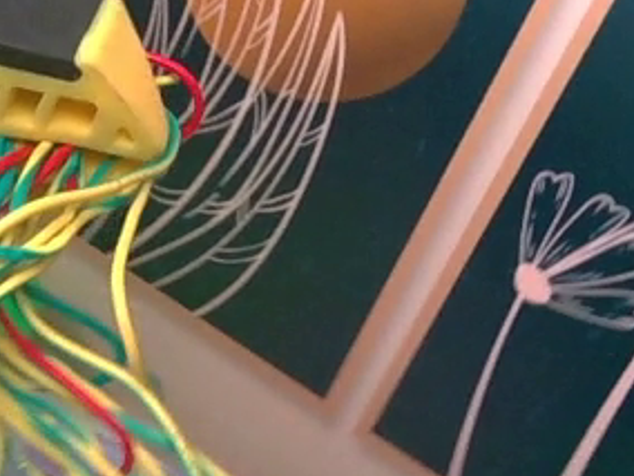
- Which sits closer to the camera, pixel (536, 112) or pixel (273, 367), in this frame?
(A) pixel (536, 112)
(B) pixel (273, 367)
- A
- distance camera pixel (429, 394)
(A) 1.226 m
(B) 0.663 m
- B
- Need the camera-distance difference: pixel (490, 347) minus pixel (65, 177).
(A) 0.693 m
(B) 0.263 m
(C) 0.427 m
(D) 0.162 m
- C
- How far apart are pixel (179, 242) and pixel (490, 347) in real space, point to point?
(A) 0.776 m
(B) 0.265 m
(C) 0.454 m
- B
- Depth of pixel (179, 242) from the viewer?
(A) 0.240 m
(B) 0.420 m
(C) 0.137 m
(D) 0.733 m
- D
